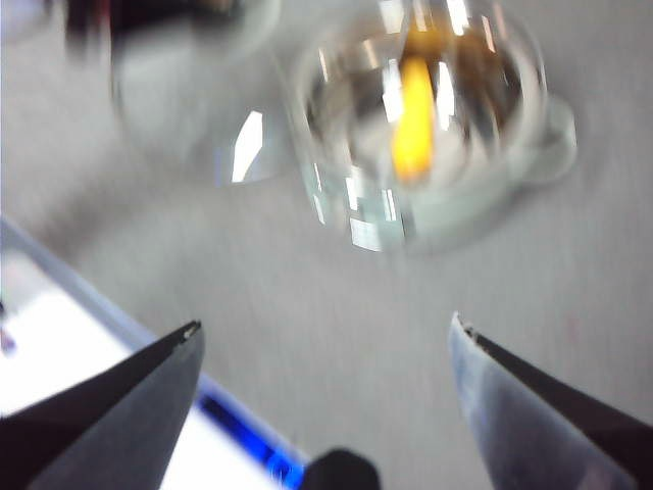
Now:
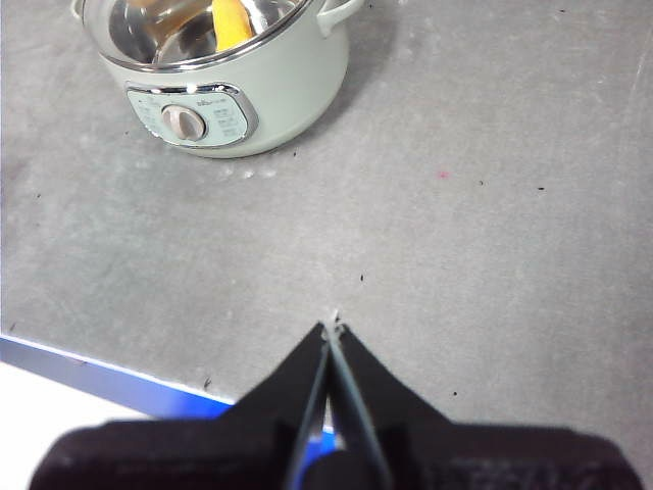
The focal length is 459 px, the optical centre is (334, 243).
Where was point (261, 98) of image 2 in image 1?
[427, 223]
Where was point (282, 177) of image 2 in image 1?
[414, 277]
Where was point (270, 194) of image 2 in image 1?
[399, 291]
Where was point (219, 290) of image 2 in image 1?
[330, 373]
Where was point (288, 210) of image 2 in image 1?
[412, 316]
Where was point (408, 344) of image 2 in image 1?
out of view
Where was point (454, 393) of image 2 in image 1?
out of view
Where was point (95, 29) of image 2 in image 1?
[290, 102]
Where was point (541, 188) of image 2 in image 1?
out of view
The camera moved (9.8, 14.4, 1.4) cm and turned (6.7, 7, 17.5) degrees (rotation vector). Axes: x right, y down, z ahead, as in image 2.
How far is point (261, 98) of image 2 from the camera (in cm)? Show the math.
Match in image 1: (427, 223)
Lens distortion: small
Corrected for the turn = (427, 223) rotated by (-6.7, -7, -17.5) degrees = (368, 258)
Disparity in y = 258 - 98 = 160 px
Pixels from centre = 258 - 243 = 15 px
Depth = (focal length * move down - pixels from centre * move ahead) / disparity = (459 * 14.4 - 15 * 1.4) / 160 = (6609.6 - 21) / 160 = 6588.6 / 160 = 41.2 cm
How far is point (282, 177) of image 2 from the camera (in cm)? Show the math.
Match in image 1: (414, 277)
Lens distortion: small
Corrected for the turn = (414, 277) rotated by (-6.7, -7, -17.5) degrees = (373, 313)
Disparity in y = 313 - 177 = 136 px
Pixels from centre = 313 - 243 = 70 px
Depth = (focal length * move down - pixels from centre * move ahead) / disparity = (459 * 14.4 - 70 * 1.4) / 136 = (6609.6 - 98) / 136 = 6511.6 / 136 = 47.9 cm
